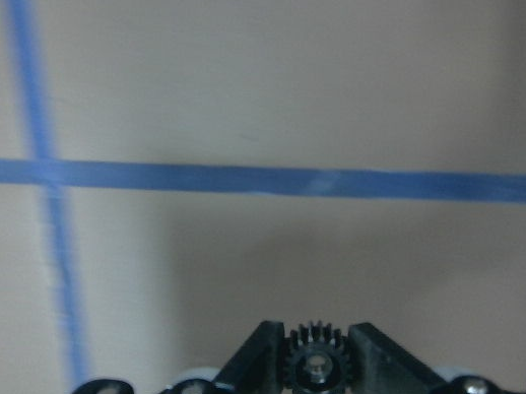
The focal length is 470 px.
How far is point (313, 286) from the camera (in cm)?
20.1
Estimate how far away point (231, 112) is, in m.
0.188
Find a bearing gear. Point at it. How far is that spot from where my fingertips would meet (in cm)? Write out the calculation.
Where the fingertips would meet: at (314, 340), depth ≈ 16.0 cm
Bearing gear: at (317, 363), depth ≈ 14.4 cm
Forward = object depth - fingertip depth = 14.4 - 16.0 = -1.6 cm
Right of the fingertips ≈ 0.0 cm
Down from the fingertips ≈ 0.1 cm
Total distance = √(forward² + right² + down²) = √((-1.6)² + 0.0² + 0.1²) = 1.6 cm
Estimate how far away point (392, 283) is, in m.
0.198
